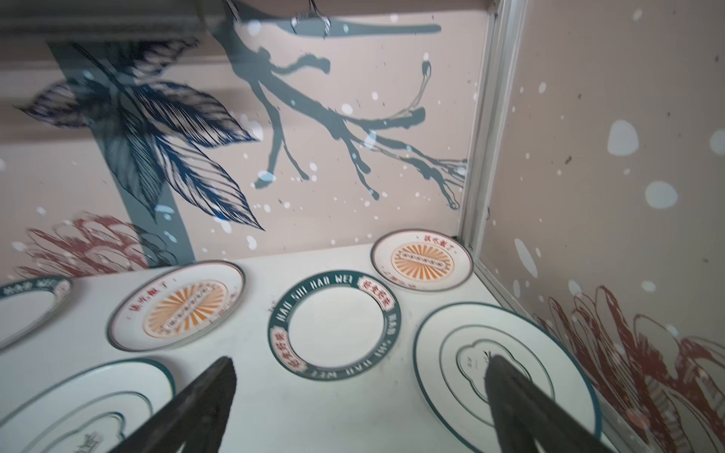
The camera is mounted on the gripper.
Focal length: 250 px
1. How long would a straight line from point (583, 338) to point (516, 271) be in cm?
13.0 centimeters
2. Could you estimate how far point (238, 258) is from the camera in cm?
52.2 centimeters
3. Along the viewing direction, how far away is point (522, 123) in cm?
39.4 centimeters
